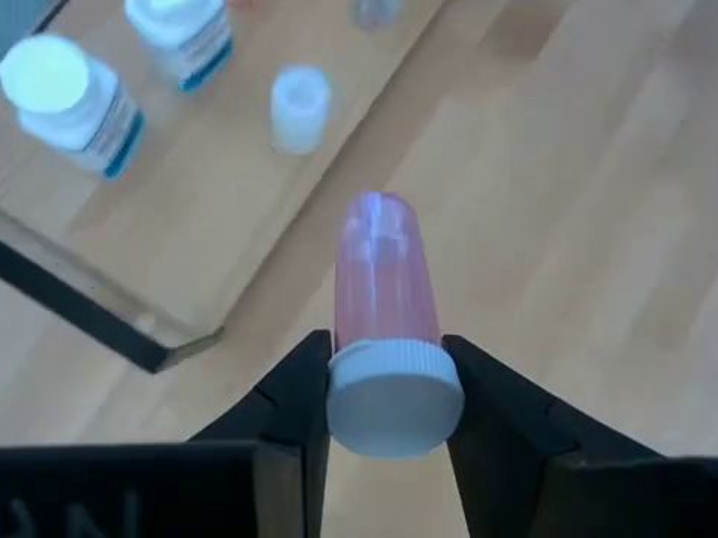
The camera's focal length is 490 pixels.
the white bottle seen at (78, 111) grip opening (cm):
5.2
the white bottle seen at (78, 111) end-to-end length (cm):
8.2
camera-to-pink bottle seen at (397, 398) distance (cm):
8.4
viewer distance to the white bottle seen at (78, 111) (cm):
23.7
